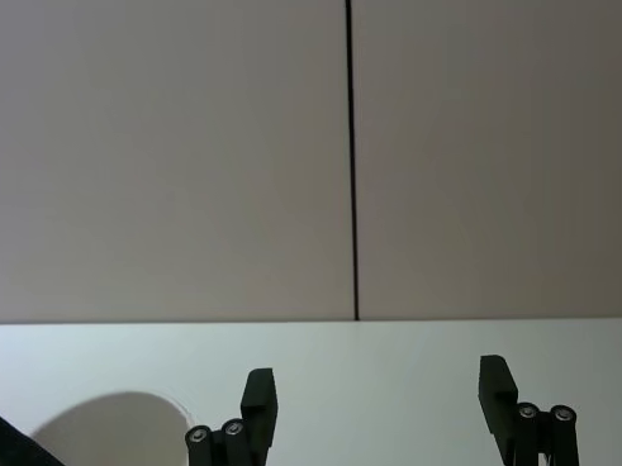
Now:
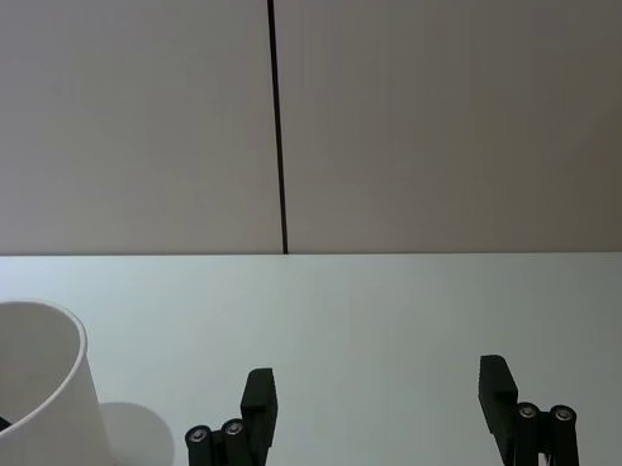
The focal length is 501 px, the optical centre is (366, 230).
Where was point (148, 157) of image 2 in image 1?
[231, 231]
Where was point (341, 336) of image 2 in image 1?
[417, 408]
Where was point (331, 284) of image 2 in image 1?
[403, 352]
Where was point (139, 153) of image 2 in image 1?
[223, 228]
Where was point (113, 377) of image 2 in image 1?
hidden
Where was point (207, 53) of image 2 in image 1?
[291, 137]
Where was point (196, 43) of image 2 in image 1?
[282, 129]
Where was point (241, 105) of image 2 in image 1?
[321, 183]
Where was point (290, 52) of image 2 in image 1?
[370, 134]
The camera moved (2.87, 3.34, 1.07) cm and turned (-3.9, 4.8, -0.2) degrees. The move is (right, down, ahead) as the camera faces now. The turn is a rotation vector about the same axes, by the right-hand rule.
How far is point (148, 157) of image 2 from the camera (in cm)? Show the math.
Match in image 1: (231, 231)
Lens distortion: small
Without the rotation = (231, 231) rotated by (3.9, -4.8, 0.2) degrees = (185, 196)
Parallax in y = 196 - 157 = 39 px
Pixels from centre = 196 - 230 = -34 px
Depth = (focal length * move down - pixels from centre * move ahead) / parallax = (501 * 3.34 - (-34) * 1.07) / 39 = (1673.34 - (-36.38)) / 39 = 1709.72 / 39 = 43.8 cm
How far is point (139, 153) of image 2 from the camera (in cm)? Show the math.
Match in image 1: (223, 228)
Lens distortion: small
Without the rotation = (223, 228) rotated by (3.9, -4.8, 0.2) degrees = (176, 193)
Parallax in y = 193 - 153 = 40 px
Pixels from centre = 193 - 230 = -37 px
Depth = (focal length * move down - pixels from centre * move ahead) / parallax = (501 * 3.34 - (-37) * 1.07) / 40 = (1673.34 - (-39.59)) / 40 = 1712.93 / 40 = 42.8 cm
